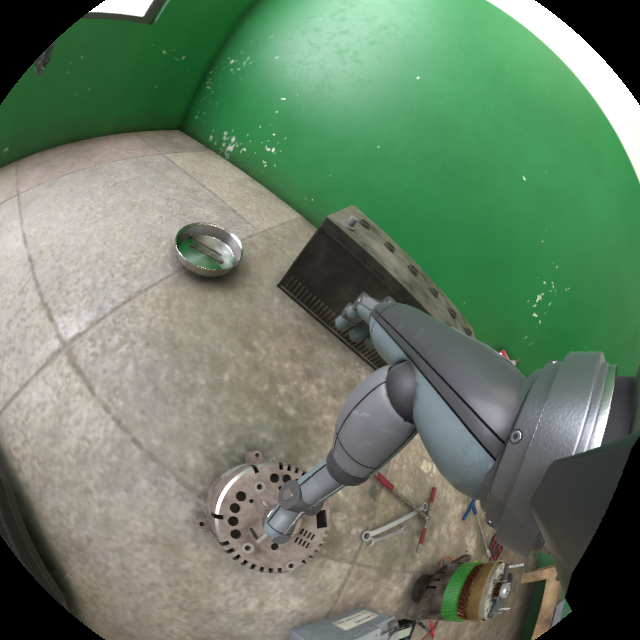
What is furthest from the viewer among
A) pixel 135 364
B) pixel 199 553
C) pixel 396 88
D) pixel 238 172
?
pixel 238 172

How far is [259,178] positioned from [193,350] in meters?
0.77

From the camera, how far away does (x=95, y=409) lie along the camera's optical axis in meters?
0.19

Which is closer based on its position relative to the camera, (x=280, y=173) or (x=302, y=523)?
(x=302, y=523)

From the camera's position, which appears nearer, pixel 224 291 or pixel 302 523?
pixel 302 523

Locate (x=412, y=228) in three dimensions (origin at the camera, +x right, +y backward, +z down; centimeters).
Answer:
(31.1, -69.7, -30.8)

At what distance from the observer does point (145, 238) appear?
0.37 metres

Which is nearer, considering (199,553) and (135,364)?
(199,553)

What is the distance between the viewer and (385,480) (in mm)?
365

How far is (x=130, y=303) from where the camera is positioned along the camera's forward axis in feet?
0.97

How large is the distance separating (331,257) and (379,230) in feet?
0.66

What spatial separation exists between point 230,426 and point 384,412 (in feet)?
0.97

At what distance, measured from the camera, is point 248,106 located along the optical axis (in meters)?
0.62

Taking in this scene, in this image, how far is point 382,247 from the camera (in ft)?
1.56

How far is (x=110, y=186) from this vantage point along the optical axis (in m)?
0.36

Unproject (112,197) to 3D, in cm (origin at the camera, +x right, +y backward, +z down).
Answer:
(-52.1, -35.7, -30.7)

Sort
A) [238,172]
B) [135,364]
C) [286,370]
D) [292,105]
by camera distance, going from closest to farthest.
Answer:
[135,364]
[286,370]
[292,105]
[238,172]

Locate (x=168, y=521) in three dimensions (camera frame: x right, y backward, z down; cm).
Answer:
(-19.0, -16.7, 25.3)

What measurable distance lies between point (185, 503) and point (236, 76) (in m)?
1.31

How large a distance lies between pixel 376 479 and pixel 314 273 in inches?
17.34

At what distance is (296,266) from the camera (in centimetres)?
47.9

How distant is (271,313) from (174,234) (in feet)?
0.96

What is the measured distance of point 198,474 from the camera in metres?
0.23
